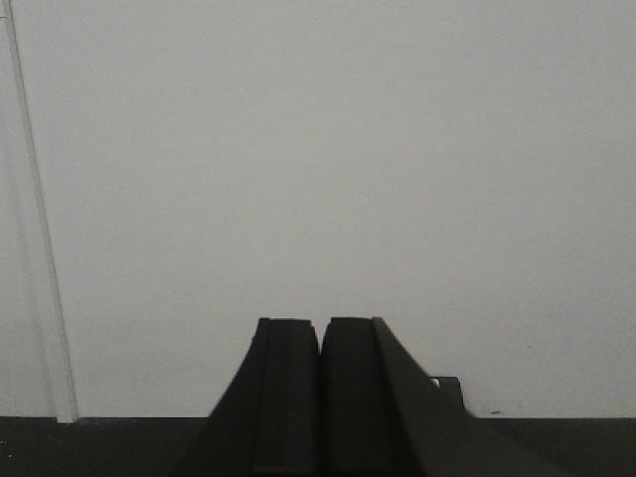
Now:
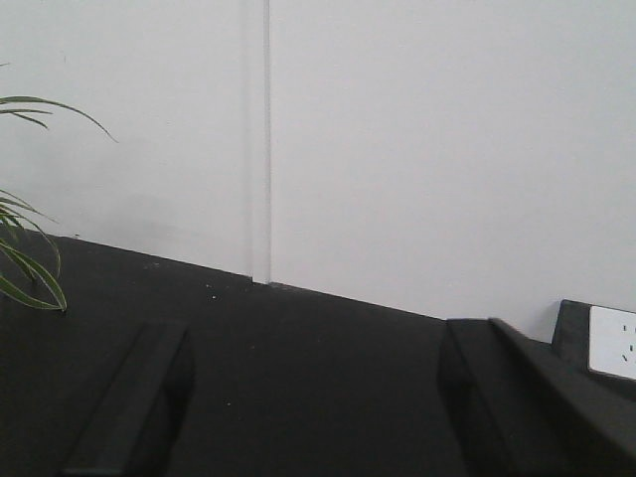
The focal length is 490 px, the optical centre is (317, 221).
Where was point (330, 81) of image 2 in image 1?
[107, 211]
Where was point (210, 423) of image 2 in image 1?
out of view
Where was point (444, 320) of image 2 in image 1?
hidden
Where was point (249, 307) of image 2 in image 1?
[54, 457]
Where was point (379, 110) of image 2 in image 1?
[161, 233]
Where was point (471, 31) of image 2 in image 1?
[229, 158]
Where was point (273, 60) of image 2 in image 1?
[43, 196]
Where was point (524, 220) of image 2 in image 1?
[307, 311]
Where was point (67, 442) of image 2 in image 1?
on the gripper
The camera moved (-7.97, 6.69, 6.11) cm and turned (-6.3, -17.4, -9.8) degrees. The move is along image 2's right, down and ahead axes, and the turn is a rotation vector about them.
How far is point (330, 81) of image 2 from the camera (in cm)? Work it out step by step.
Match in image 1: (107, 211)
Lens distortion: small
Without the rotation = (107, 211) rotated by (6.3, 17.4, 9.8) degrees = (274, 138)
Shift in y = 138 - 81 = 57 px
Pixels from centre = 138 - 221 = -83 px
Depth = (focal length * move down - pixels from centre * move ahead) / shift = (490 * 6.69 - (-83) * 6.11) / 57 = (3278.1 - (-507.13)) / 57 = 3785.23 / 57 = 66.4 cm
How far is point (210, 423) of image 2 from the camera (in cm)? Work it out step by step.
Match in image 1: out of view, so can't triangulate
Depth: about 49.8 cm
